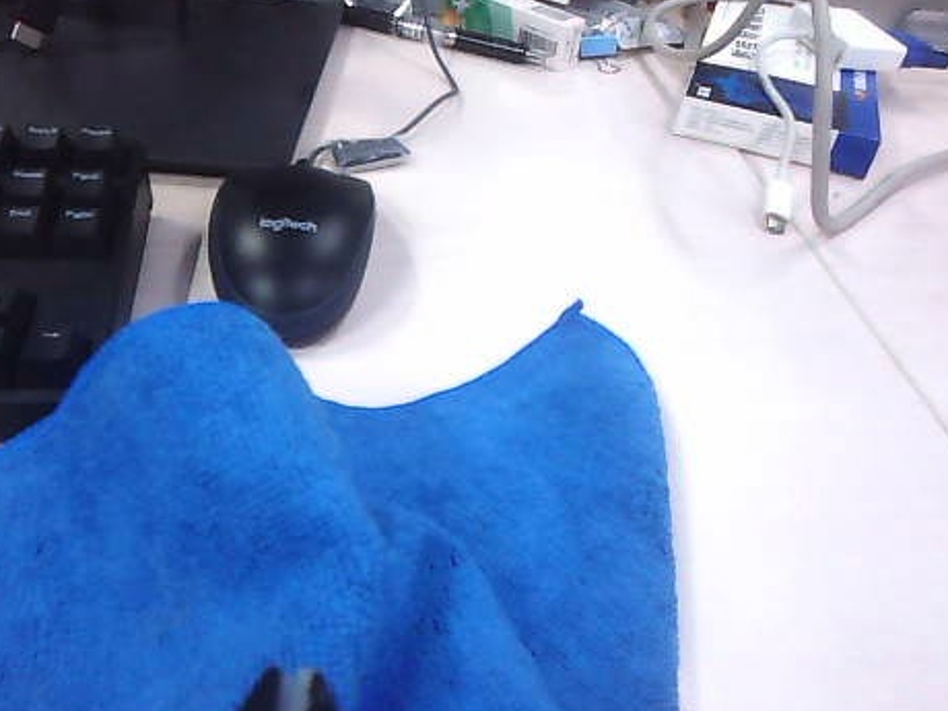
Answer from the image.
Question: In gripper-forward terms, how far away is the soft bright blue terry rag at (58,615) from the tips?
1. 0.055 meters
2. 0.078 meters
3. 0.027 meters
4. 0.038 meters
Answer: 2

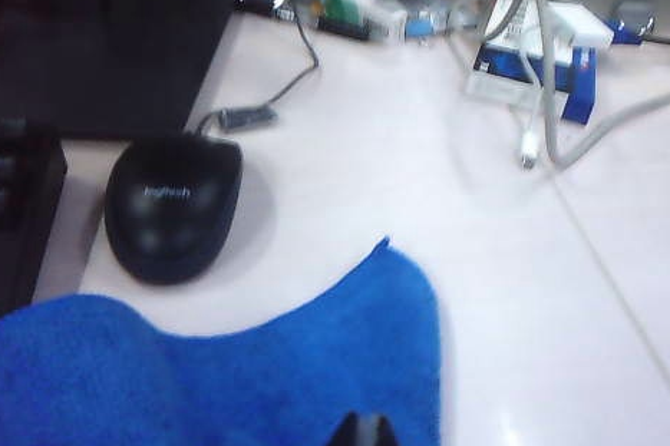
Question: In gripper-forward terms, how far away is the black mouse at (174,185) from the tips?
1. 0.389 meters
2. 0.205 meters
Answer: 2

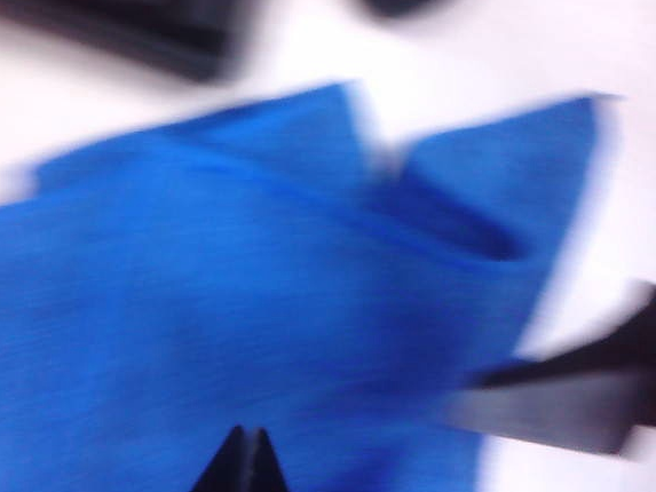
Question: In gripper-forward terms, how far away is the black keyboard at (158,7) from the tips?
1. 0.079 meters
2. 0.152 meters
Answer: 1

